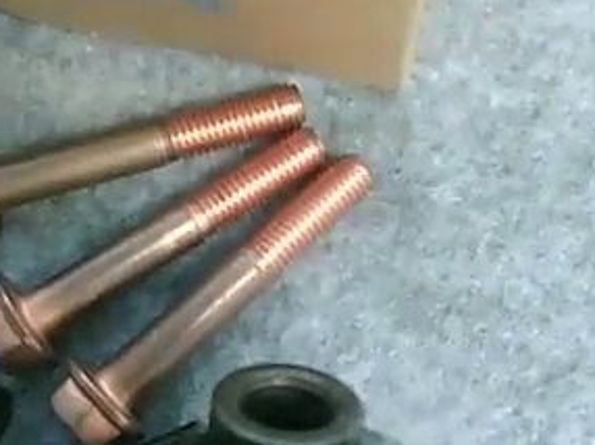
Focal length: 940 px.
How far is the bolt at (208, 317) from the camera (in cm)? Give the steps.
Physical size ≈ 6.5 cm
Edges: (67, 424), (342, 216)
Apparent size = √((342 − 67)² + (424 − 216)²) = 345 px
Depth = focal length × physical size ÷ apparent size = 940 × 6.5 ÷ 345 = 17.7 cm
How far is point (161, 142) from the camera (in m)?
0.186
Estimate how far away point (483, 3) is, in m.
0.194
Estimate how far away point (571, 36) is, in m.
0.193
